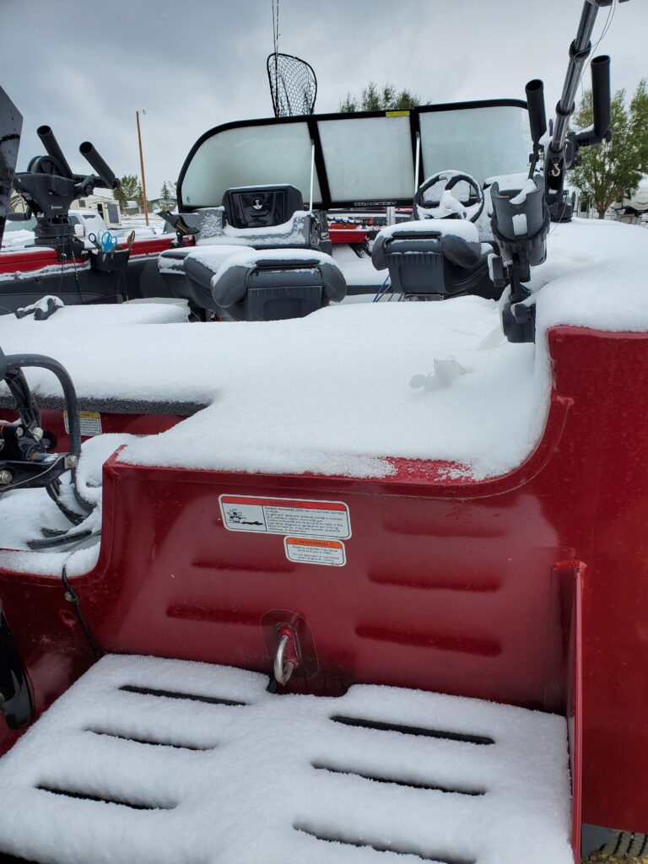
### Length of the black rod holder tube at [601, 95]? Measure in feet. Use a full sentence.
A ruler laid along the black rod holder tube at [601, 95] would read about 0.7 feet.

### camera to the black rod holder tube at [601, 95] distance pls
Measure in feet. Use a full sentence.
The range from the camera to the black rod holder tube at [601, 95] is 7.2 feet.

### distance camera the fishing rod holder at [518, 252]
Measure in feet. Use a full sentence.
Looking through the camera, the fishing rod holder at [518, 252] is about 6.6 feet away.

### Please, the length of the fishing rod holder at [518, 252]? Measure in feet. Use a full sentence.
The real-world length of the fishing rod holder at [518, 252] comes to approximately 1.2 feet.

